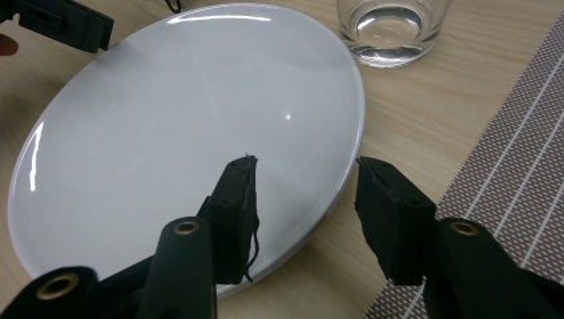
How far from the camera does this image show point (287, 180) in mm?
151

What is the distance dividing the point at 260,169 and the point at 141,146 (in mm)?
83

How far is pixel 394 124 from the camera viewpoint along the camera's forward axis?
164 millimetres

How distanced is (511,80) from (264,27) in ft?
0.512

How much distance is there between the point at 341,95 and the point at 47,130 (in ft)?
0.616

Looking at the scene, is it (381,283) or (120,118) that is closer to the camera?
(381,283)

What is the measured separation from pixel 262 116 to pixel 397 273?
0.129m

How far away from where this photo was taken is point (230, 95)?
0.195 m

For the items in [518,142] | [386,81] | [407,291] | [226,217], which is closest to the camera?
[226,217]

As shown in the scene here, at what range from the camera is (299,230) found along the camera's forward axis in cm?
10.0

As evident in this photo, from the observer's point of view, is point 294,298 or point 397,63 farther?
point 397,63

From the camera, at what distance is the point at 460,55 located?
18.0cm

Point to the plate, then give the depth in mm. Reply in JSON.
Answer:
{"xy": [173, 120], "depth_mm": 193}

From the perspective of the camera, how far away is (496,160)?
0.142m

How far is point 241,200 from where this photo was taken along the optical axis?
73 millimetres

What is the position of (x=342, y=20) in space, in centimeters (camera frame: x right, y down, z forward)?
(3.9, -8.9, 18.4)

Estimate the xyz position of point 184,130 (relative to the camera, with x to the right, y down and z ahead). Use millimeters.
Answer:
(-63, -18, 187)

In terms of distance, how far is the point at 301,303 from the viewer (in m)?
0.126
